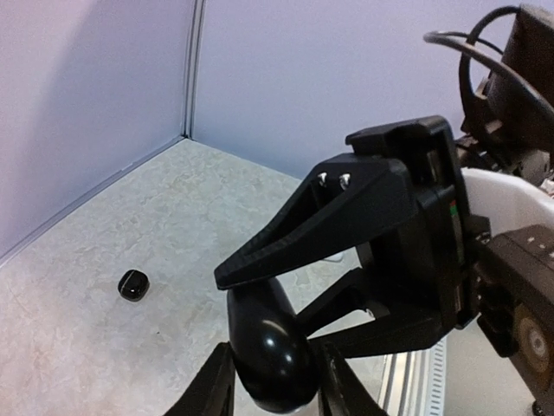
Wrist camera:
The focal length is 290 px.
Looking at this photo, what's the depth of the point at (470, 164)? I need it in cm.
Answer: 12.2 cm
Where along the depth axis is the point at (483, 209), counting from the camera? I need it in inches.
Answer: 4.0 in
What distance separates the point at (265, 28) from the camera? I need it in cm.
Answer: 70.0 cm
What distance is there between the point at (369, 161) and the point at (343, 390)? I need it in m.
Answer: 0.078 m
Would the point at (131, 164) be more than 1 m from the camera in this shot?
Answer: No
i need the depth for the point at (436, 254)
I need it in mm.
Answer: 100 mm
